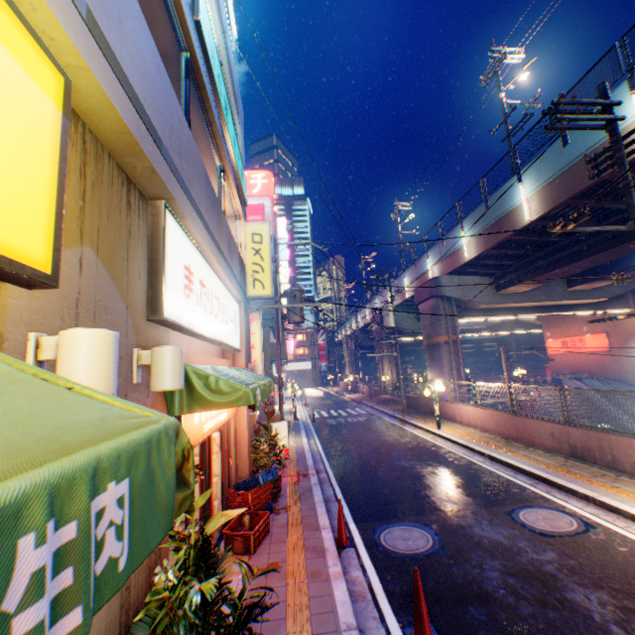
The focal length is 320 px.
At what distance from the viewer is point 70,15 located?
1.89m

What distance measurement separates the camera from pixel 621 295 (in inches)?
975

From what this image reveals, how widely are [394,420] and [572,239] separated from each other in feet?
45.7

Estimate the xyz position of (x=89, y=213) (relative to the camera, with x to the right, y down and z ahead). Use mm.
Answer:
(-1752, -798, 2443)

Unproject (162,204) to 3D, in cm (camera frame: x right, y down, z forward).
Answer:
(-175, -127, 357)

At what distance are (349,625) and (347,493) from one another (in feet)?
16.7

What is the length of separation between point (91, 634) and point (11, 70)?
349 centimetres

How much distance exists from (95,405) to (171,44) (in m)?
5.94

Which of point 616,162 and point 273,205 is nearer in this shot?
point 616,162

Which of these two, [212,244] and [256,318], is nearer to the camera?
[212,244]

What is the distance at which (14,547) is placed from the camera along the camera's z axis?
51 cm

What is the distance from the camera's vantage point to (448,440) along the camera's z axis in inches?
558

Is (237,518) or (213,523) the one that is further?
(237,518)

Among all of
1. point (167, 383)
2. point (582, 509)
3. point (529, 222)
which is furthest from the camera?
point (529, 222)

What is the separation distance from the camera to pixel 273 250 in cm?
1529

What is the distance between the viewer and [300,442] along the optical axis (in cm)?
1529

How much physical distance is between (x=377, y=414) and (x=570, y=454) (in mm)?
14210

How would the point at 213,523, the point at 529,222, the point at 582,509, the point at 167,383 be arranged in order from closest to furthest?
the point at 167,383, the point at 213,523, the point at 582,509, the point at 529,222

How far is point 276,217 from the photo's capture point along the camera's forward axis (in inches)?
1849

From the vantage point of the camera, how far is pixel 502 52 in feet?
53.5

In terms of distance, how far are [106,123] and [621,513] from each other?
10.9 meters

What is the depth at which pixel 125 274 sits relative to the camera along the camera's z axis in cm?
295

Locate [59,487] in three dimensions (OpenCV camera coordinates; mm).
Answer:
(-497, 327, 611)
